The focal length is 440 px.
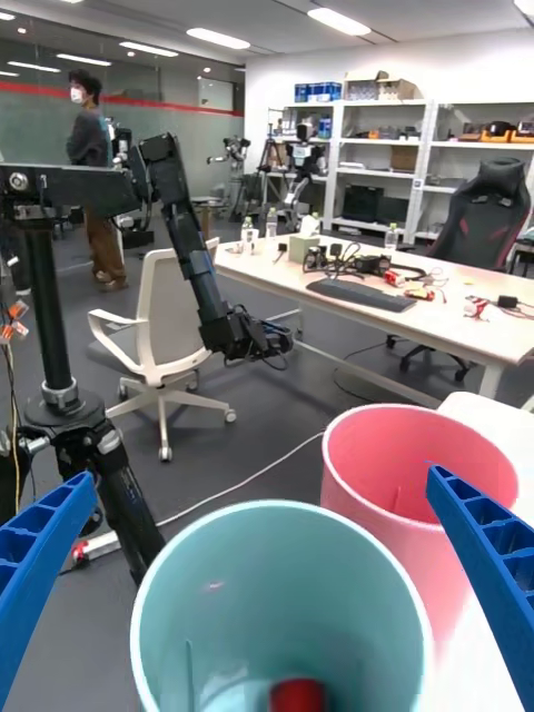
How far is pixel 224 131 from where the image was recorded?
7522 mm

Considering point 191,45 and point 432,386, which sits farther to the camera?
point 191,45

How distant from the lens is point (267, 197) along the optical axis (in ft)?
23.632

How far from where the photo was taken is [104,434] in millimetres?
584

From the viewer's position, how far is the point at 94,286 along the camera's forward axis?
4121mm

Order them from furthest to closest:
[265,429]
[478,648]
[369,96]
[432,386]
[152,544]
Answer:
[369,96] → [432,386] → [265,429] → [152,544] → [478,648]

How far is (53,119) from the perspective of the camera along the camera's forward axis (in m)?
5.882

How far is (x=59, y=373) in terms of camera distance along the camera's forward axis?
56.4 cm

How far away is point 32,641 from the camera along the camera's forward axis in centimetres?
124.1

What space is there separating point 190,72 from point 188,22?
3.408ft

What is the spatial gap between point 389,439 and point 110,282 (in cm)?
405.5

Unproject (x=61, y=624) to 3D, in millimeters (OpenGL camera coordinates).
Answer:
(-602, -789, -1280)

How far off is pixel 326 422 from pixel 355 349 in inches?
39.12

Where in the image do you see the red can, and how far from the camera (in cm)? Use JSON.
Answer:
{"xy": [298, 695], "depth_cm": 33.0}

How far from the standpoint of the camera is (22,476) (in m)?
0.564

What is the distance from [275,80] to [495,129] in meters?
3.651

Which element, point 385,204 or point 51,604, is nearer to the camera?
point 51,604

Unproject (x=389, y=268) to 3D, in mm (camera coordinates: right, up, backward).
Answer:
(635, 457, -2213)

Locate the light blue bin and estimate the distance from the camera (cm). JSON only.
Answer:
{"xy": [277, 601], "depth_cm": 33.3}
